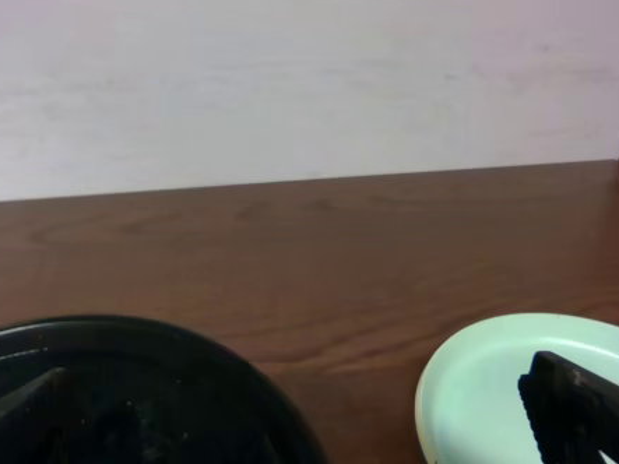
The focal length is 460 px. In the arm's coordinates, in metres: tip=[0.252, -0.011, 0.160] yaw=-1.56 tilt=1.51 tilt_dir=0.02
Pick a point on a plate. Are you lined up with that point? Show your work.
Plate: pixel (475, 432)
Going straight down, the gripper lands: below the picture
Gap right in the picture ≈ 0.108 m
Gap up in the picture ≈ 0.120 m
Picture right, in the arm's axes = (cos(yaw), sin(yaw)) = (cos(-1.56), sin(-1.56)) = (0.011, -1.000)
Picture up, in the arm's axes = (-sin(yaw), cos(yaw)) = (1.000, 0.011)
Move = gap right × picture right + gap up × picture up = 0.108 × (0.011, -1.000) + 0.120 × (1.000, 0.011) = (0.121, -0.107) m
New position = tip + move = (0.252, -0.011) + (0.121, -0.107) = (0.373, -0.118) m
Distance to move = √(0.121² + (-0.107)²) = 0.162 m
Lined up (within 0.02 m)? 0.162 ≥ 0.02, so no
